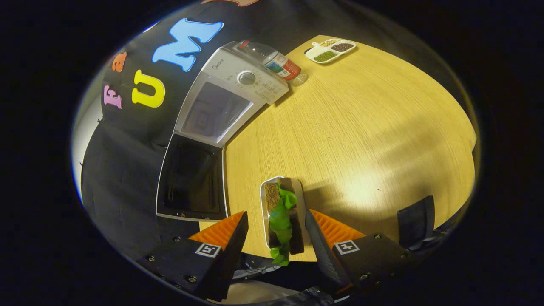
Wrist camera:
> How far does the microwave seen at [221, 110] sit from pixel [325, 58]? Report lengths in inches.
14.8
> Need the farther of pixel [302, 103] and pixel [227, 213] from the camera.
pixel [227, 213]
> Which of the microwave seen at [221, 110] or pixel [325, 58] is the shorter distance from the camera?
pixel [325, 58]
> Depth reading at pixel [336, 175]? Report lengths in inches.
8.7
